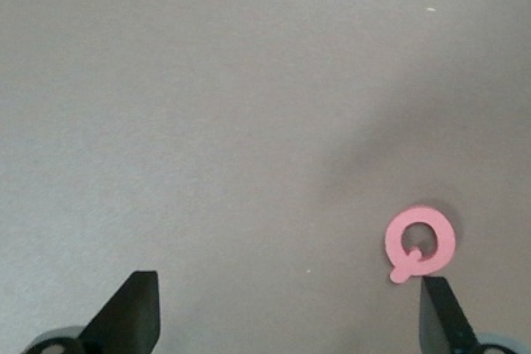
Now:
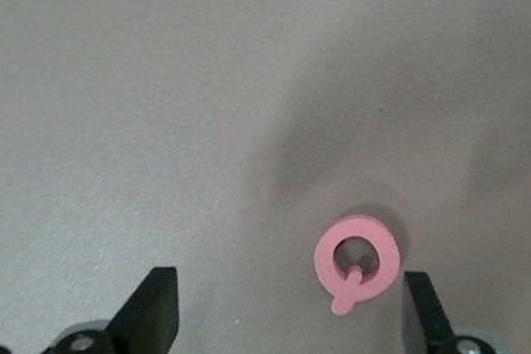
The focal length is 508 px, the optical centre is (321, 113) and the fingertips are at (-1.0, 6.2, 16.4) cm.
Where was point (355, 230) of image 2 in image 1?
[423, 217]
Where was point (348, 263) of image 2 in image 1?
[410, 243]
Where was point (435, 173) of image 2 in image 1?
[497, 183]
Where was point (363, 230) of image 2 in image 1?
[429, 218]
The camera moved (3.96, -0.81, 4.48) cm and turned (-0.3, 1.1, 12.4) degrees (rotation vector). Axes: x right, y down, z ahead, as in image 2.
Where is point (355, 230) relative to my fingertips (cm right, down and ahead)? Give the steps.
Match in image 1: (423, 217)
Lens distortion: small
With the camera's turn undone = (423, 217) rotated by (0.3, -1.1, -12.4) degrees = (432, 191)
Disparity in x = 432 - 355 = 77 px
Pixels from centre = 432 - 321 = 111 px
Depth = (focal length * move right - pixels from centre * move ahead) / disparity = (508 * 3.96 - 111 * 4.48) / 77 = (2011.68 - 497.28) / 77 = 1514.4 / 77 = 19.7 cm
Right of the camera = (x - centre x) * depth / focal length = (355 - 321) * 19.7 / 508 = 1.3 cm
Down from the camera = (y - centre y) * depth / focal length = (230 - 113) * 19.7 / 508 = 4.5 cm
Offset = (right, down, depth) - fingertips = (1.3, 4.5, 19.7) - (-1.0, 6.2, 16.4) = (2.3, -1.7, 3.3) cm
Is that point where the fingertips would close? no
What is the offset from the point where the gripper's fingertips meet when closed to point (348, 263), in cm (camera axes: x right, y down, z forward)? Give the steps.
Match in image 1: (410, 243)
Lens distortion: small
With the camera's turn undone = (410, 243) rotated by (0.3, -1.1, -12.4) degrees = (425, 219)
Disparity in x = 425 - 348 = 77 px
Pixels from centre = 425 - 321 = 104 px
Depth = (focal length * move right - pixels from centre * move ahead) / disparity = (508 * 3.96 - 104 * 4.48) / 77 = (2011.68 - 465.92) / 77 = 1545.76 / 77 = 20.1 cm
Right of the camera = (x - centre x) * depth / focal length = (348 - 321) * 20.1 / 508 = 1.1 cm
Down from the camera = (y - centre y) * depth / focal length = (263 - 113) * 20.1 / 508 = 5.9 cm
Offset = (right, down, depth) - fingertips = (1.1, 5.9, 20.1) - (-1.0, 6.2, 16.4) = (2.1, -0.3, 3.7) cm
Is that point where the fingertips would close? no
